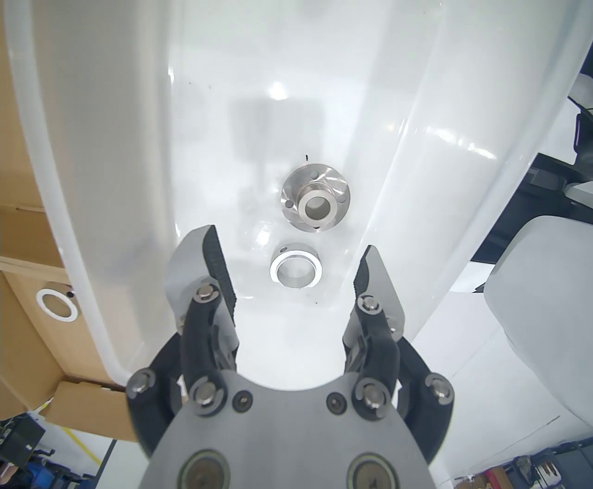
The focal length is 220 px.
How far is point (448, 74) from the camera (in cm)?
14.4
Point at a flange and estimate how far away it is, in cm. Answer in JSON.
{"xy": [316, 206], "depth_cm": 17.0}
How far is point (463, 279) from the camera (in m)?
0.642
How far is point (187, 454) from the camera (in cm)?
4.9
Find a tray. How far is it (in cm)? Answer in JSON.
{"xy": [70, 185], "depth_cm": 9.3}
